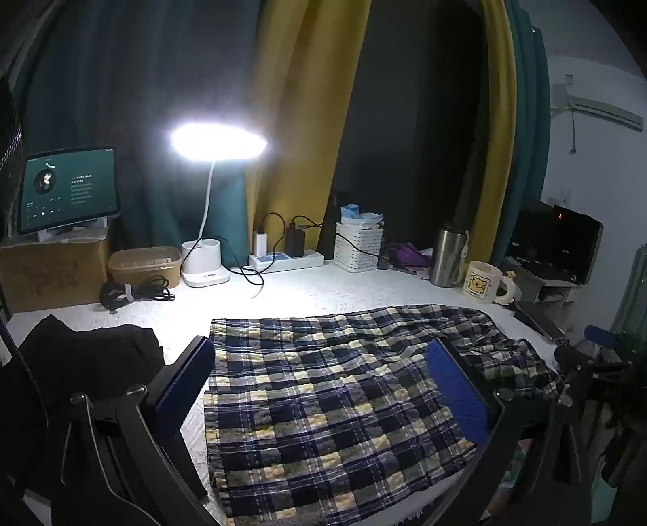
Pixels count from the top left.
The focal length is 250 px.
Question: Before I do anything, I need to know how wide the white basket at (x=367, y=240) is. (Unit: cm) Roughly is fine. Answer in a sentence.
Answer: The real-world width of the white basket at (x=367, y=240) is close to 12 centimetres.

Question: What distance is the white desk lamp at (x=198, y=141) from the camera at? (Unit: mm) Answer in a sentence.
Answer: The distance between the lens and the white desk lamp at (x=198, y=141) is 315 millimetres.

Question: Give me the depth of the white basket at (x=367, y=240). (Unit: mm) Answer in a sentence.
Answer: The distance between the lens and the white basket at (x=367, y=240) is 613 millimetres.

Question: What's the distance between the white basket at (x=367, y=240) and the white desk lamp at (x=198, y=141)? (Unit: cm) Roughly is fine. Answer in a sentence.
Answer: The 3D distance between the white basket at (x=367, y=240) and the white desk lamp at (x=198, y=141) comes to 44 centimetres.

